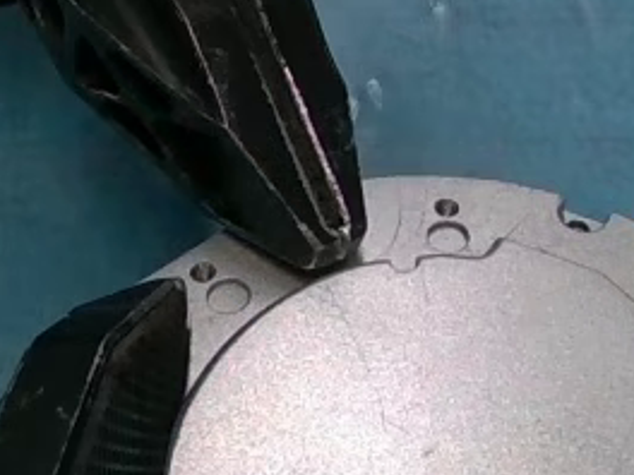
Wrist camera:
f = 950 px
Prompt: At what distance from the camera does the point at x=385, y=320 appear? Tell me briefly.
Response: 0.095m from the camera.

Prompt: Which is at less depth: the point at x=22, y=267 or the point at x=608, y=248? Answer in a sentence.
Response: I'd say the point at x=608, y=248.

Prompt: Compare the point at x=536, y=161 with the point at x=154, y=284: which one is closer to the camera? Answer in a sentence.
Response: The nearer one is the point at x=154, y=284.

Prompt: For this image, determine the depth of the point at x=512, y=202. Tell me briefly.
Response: 0.111m, roughly.

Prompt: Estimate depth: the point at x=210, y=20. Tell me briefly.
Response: Maybe 0.107m.

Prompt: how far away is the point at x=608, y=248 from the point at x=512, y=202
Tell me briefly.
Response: Straight line: 0.012m.

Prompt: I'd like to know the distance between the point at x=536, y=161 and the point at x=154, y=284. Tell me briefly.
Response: Approximately 0.105m.

